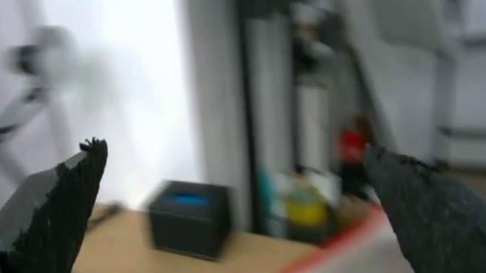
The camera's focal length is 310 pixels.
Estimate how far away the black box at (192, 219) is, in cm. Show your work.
True size ≈ 20.5 cm
Endpoints: (148, 216), (231, 223)
Size in the image = √((231 − 148)² + (223 − 216)²) = 83 px
Depth = focal length × true size ÷ size in the image = 310 × 20.5 ÷ 83 = 76.6 cm
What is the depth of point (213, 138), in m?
0.88
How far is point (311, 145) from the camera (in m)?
1.79
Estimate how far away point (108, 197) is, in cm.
104.1
